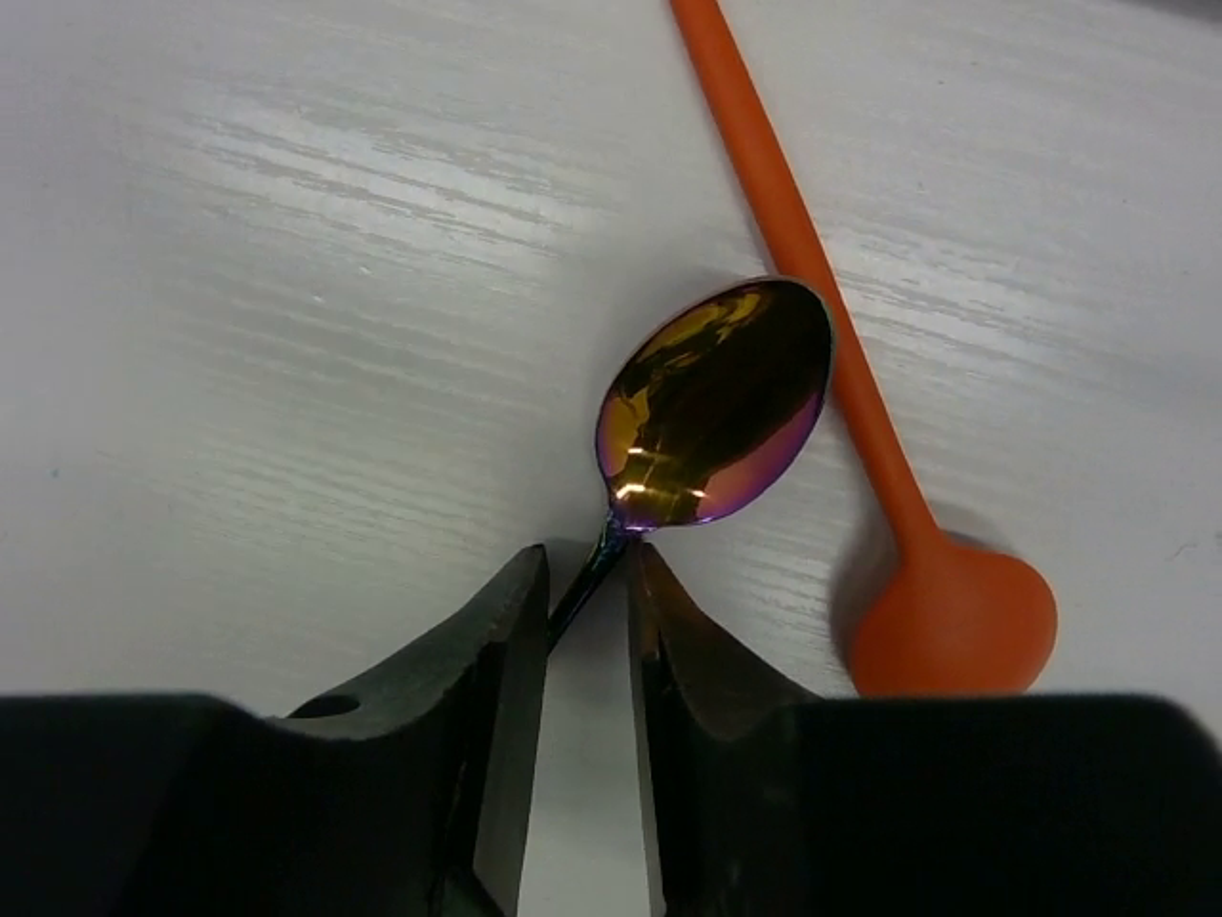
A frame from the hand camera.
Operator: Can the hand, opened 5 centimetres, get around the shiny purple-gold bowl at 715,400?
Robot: yes
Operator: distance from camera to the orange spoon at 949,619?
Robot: Around 13.7 centimetres.
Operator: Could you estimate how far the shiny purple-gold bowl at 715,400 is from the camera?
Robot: That's 12.0 centimetres.
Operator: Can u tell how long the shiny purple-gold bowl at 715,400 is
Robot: 4.5 centimetres.
